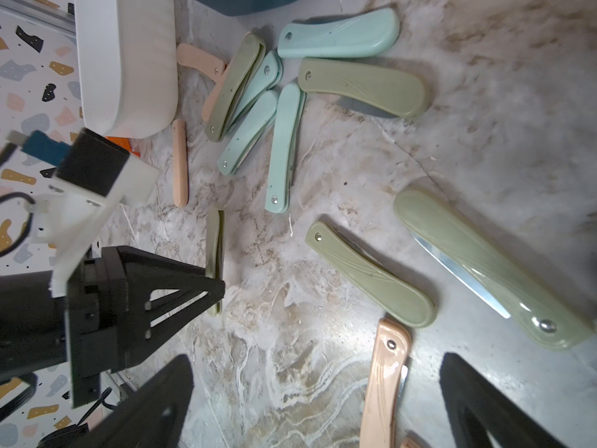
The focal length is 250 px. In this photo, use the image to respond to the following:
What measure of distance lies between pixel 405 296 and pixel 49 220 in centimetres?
21.6

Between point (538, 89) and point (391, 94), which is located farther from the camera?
point (391, 94)

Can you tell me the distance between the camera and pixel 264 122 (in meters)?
0.22

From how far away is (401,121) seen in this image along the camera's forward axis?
151mm

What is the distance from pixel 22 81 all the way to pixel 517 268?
2.925 feet

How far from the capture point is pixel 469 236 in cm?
12.2

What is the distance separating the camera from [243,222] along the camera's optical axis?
0.857 ft

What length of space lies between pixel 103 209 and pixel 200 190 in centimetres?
14.9

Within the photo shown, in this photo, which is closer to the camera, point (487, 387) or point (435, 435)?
point (487, 387)

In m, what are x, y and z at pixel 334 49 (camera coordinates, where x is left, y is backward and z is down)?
(-0.024, -0.168, -0.108)

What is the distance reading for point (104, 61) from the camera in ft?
1.27

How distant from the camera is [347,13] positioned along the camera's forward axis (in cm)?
16.9

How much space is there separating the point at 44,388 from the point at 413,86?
0.92 m

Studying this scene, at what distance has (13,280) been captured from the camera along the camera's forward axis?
164mm

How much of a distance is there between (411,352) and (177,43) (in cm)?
39.4

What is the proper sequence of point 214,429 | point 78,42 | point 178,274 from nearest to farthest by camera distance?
point 178,274, point 214,429, point 78,42

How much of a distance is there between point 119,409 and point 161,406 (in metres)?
0.01

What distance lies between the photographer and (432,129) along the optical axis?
13.9 centimetres

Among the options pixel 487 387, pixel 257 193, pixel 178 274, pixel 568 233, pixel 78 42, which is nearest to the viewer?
pixel 487 387

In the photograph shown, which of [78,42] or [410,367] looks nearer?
[410,367]

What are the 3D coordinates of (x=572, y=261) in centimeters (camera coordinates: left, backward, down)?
(-12.2, -10.4, 1.6)

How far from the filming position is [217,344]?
30.8cm

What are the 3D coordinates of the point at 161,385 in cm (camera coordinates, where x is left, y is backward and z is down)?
(4.1, -8.1, 4.6)
